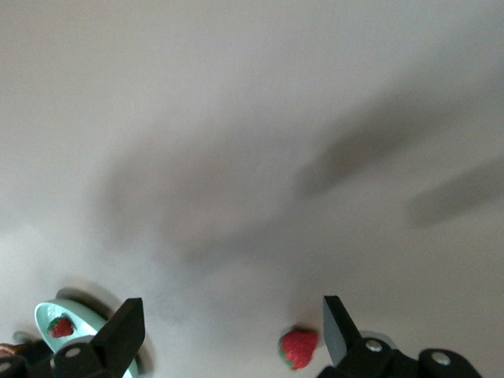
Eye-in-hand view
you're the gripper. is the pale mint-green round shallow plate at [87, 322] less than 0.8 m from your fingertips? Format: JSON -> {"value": true}
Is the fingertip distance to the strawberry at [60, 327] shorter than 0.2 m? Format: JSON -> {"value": false}
